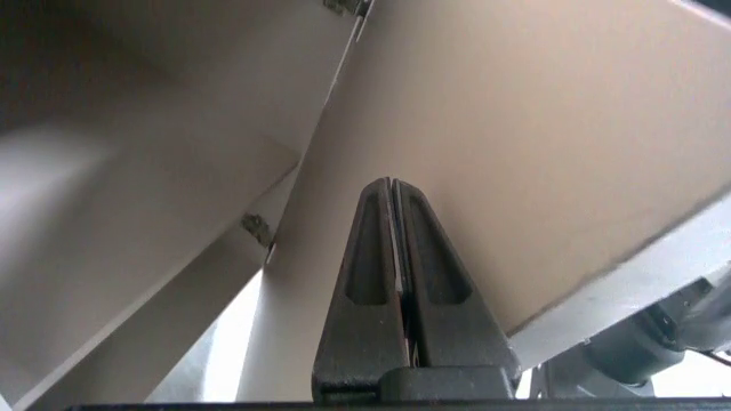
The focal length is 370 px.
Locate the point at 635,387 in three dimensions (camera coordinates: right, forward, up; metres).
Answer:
(0.286, 0.387, -0.189)

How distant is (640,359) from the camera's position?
369 mm

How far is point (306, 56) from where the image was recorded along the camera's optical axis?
445 mm

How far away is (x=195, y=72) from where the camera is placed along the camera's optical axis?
1.666ft

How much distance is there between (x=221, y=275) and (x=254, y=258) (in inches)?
2.56

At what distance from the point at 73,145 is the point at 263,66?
8.93 inches

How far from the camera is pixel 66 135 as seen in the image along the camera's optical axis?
1.207 ft

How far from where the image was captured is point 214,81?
19.87 inches

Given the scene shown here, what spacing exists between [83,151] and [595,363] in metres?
0.57

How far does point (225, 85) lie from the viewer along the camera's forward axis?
50.1 cm

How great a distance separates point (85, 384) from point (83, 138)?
0.916 ft

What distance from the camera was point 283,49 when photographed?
1.476 ft

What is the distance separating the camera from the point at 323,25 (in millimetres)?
420

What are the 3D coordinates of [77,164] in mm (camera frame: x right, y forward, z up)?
(-278, 351, 43)

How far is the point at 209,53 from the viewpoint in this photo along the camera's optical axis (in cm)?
48.5

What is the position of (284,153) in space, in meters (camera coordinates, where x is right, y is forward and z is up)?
(-0.113, 0.515, 0.078)

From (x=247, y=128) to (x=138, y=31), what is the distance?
20.1cm

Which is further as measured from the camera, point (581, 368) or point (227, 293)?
point (227, 293)

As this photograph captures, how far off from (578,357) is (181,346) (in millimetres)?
483
